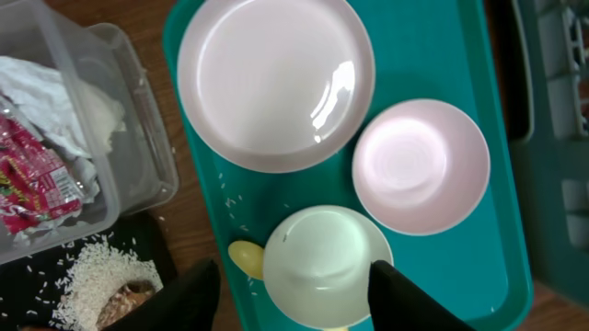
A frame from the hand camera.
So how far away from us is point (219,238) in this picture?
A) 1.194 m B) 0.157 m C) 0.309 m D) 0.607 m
C
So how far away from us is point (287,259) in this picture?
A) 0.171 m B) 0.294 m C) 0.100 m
B
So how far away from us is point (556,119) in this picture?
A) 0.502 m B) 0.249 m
B
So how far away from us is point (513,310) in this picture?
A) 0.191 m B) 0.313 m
B
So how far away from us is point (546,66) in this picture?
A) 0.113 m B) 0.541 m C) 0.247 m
C
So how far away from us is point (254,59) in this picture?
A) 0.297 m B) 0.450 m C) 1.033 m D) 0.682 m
A
